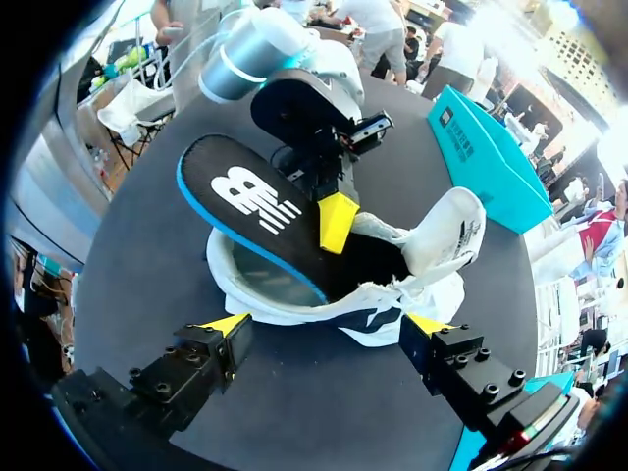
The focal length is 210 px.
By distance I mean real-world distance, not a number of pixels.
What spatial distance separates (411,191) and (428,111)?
0.475 metres

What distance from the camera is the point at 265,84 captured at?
0.125 m

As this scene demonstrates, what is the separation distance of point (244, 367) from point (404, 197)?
0.335 m

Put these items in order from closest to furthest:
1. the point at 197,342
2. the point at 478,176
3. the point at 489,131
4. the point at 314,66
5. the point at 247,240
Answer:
the point at 197,342
the point at 247,240
the point at 314,66
the point at 478,176
the point at 489,131

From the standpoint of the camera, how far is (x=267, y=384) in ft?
0.569

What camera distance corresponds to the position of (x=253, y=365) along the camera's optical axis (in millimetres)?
179

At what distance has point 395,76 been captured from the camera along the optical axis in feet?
5.372

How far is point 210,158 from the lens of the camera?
92 mm

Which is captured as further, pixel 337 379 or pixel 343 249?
pixel 337 379

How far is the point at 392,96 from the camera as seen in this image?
0.531 meters

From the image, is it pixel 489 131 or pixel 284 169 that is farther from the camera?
pixel 489 131

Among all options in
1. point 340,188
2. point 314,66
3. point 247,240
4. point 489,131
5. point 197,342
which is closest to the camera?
point 197,342

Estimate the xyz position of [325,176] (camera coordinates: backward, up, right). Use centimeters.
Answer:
(-15.9, 5.2, -0.2)

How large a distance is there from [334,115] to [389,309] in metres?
0.171

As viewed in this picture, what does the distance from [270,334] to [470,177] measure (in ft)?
1.442

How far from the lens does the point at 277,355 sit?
0.623ft

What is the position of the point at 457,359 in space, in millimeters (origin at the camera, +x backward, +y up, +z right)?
(-54, -42, 46)

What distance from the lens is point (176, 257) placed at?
0.203 meters

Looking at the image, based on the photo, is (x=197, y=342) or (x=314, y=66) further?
(x=314, y=66)

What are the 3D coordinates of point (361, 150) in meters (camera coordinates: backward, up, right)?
(-0.170, 0.081, 0.030)

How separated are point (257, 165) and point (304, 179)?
3.03 inches

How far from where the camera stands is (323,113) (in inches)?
6.05

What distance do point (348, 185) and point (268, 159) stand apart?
20.2 cm
